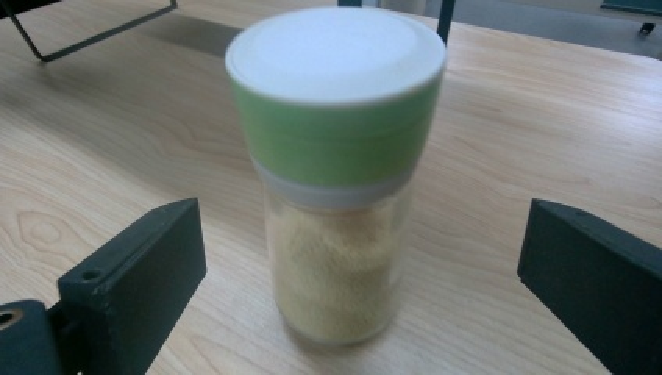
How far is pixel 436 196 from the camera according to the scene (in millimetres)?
241

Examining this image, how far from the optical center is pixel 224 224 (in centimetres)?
22.5

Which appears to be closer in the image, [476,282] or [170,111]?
[476,282]

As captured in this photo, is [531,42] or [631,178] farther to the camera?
[531,42]

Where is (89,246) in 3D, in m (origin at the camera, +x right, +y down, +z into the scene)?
(-0.153, 0.037, 0.214)

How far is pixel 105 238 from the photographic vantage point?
0.712ft

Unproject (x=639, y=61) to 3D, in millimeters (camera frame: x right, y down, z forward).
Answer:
(348, -141, 380)

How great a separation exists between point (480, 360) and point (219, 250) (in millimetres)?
156

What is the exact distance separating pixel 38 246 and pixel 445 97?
0.341 m

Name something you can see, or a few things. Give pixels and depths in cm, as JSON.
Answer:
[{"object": "light wooden table", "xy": [110, 141], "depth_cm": 28.6}]

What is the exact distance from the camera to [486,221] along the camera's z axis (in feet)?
0.740

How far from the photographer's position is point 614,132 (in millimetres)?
290

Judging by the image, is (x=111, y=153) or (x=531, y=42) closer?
(x=111, y=153)

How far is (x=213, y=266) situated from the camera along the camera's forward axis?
20.3 centimetres

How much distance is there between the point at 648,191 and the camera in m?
0.243

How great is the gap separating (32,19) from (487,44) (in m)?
0.609

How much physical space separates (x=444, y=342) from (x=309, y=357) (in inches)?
2.69

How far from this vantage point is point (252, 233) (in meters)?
0.219
